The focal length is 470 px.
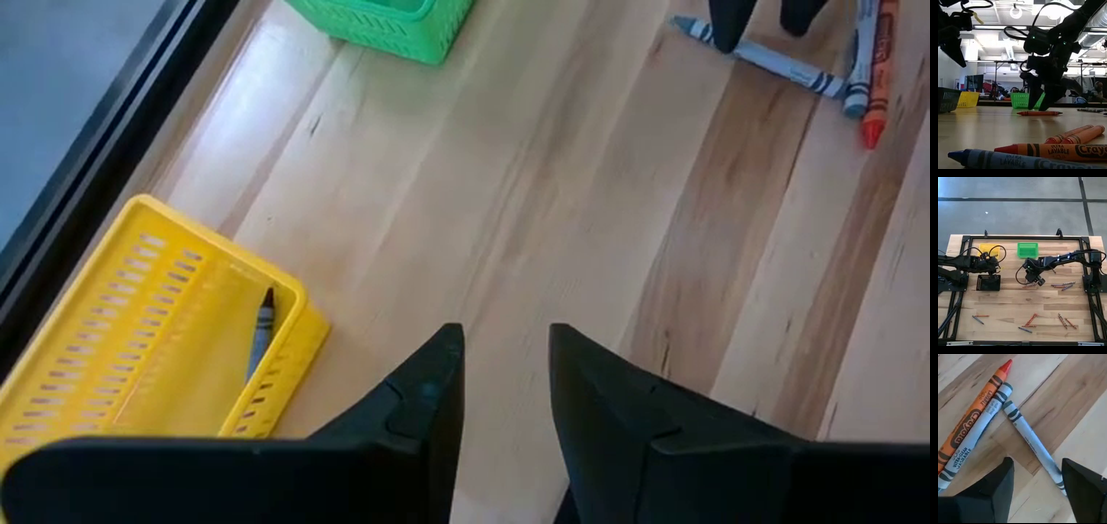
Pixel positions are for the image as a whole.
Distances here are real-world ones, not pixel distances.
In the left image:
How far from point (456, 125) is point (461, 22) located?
0.228 feet

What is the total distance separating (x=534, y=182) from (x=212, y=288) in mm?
192

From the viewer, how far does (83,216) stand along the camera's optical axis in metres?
0.293

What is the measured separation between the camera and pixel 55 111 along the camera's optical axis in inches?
61.86

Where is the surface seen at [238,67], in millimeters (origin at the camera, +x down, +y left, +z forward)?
(-133, 153, 312)

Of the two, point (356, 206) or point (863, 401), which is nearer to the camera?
point (863, 401)

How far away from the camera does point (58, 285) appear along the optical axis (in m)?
0.293

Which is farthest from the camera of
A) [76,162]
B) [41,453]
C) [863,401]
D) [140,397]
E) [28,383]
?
[76,162]

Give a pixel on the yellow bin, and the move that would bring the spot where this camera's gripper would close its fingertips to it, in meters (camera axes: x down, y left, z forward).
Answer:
(145, 342), offset (0.023, 0.188, 0.148)

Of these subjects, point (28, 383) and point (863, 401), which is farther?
point (28, 383)

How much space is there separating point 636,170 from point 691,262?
0.180 ft

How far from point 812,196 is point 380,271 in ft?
0.716

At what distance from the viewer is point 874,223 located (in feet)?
0.705

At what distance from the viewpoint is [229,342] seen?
26.1 cm

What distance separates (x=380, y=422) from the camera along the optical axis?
6.2cm

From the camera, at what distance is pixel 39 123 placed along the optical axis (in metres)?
1.595

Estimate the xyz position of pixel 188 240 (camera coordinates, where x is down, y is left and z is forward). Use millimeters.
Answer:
(-13, 148, 248)

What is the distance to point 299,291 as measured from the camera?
0.648ft
